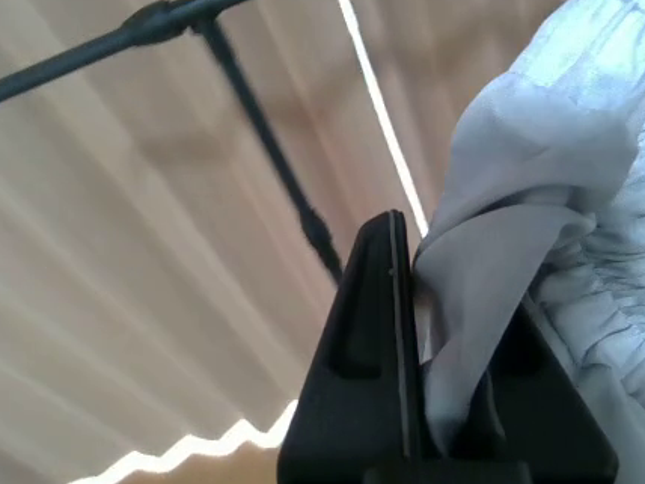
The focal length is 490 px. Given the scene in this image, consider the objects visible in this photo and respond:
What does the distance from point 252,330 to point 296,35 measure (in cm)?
70.0

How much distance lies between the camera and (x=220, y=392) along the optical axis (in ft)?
4.450

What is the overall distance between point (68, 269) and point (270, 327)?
43.3cm

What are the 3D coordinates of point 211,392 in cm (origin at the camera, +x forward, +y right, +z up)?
(135.2, -28.9, -40.3)

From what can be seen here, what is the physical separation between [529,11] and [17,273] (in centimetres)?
105.1

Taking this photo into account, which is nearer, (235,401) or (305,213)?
(305,213)

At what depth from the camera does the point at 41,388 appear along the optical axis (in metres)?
1.272

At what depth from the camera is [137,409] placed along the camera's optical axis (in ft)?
4.508

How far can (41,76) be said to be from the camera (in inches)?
23.61

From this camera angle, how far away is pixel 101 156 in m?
0.897

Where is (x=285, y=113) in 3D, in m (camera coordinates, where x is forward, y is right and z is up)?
(0.868, -0.060, 0.220)

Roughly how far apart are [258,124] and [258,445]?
116.5cm

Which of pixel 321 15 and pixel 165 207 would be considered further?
pixel 165 207

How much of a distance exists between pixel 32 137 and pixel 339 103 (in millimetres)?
506

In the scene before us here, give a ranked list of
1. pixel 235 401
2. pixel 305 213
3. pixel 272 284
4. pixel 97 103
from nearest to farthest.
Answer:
pixel 305 213 < pixel 97 103 < pixel 272 284 < pixel 235 401

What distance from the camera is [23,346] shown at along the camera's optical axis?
1.164m

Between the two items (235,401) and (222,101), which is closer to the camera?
(222,101)

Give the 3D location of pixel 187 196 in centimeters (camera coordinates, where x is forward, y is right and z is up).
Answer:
(94.7, -24.3, 8.3)

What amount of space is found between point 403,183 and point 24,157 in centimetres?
65.1

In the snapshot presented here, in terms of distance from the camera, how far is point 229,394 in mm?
1366

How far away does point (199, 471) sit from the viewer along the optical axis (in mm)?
1488

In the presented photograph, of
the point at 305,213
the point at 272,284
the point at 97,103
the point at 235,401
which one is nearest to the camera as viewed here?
the point at 305,213

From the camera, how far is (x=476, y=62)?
2.634ft
